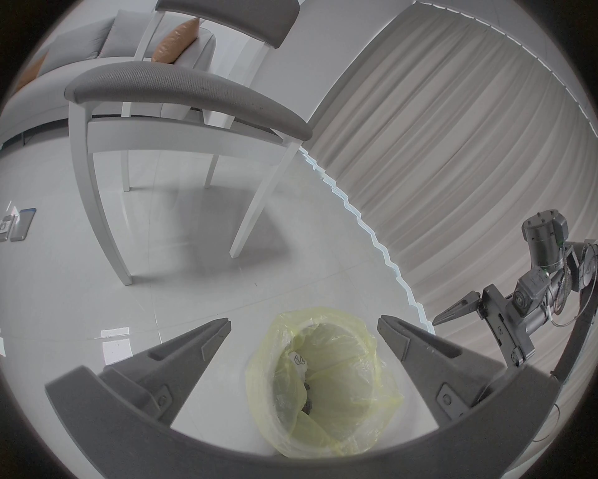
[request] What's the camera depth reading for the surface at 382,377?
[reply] Looks like 9.8 inches.
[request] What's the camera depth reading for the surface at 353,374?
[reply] Looks like 10.5 inches.
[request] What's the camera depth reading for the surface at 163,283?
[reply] Looks like 13.7 inches.
